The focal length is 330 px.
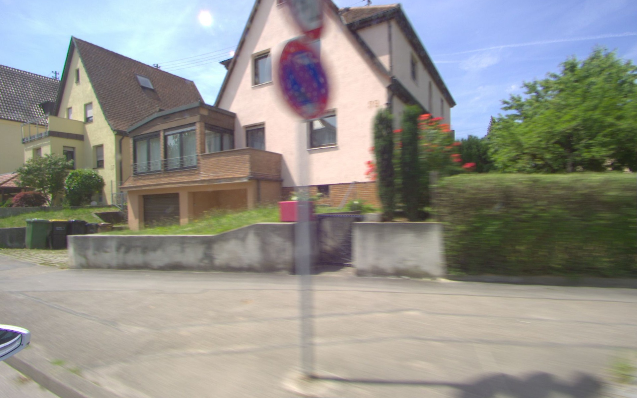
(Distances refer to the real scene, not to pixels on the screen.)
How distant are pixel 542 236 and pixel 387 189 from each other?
255 centimetres

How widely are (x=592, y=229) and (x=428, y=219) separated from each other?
8.66 ft

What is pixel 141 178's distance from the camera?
1456cm

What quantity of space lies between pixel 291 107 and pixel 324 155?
380 inches

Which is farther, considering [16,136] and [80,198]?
[16,136]

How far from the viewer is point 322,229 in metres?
7.02

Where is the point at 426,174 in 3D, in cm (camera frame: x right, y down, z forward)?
(222, -61, 674)

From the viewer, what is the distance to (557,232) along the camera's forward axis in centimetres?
511

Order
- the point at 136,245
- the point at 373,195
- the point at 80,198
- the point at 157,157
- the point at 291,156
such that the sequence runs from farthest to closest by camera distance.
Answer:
the point at 80,198 → the point at 157,157 → the point at 291,156 → the point at 373,195 → the point at 136,245

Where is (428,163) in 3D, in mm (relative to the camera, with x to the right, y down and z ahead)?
(2172, -791, 6463)

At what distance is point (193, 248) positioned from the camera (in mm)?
6425

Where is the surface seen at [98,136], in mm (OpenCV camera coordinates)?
(-13684, -4077, 20174)

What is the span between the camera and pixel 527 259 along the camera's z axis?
5.40 m

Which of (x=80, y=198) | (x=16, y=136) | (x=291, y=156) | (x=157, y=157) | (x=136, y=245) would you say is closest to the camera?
(x=136, y=245)

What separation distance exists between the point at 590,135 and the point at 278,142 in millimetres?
11938

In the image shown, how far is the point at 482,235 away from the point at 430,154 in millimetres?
1792

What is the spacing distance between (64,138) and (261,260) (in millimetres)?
20704

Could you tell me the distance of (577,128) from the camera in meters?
12.0

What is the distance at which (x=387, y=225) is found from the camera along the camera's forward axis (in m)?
5.70

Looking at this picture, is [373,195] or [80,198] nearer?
[373,195]

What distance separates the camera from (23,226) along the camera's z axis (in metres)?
12.0

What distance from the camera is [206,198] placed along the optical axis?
46.7ft

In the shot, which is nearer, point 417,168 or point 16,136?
point 417,168
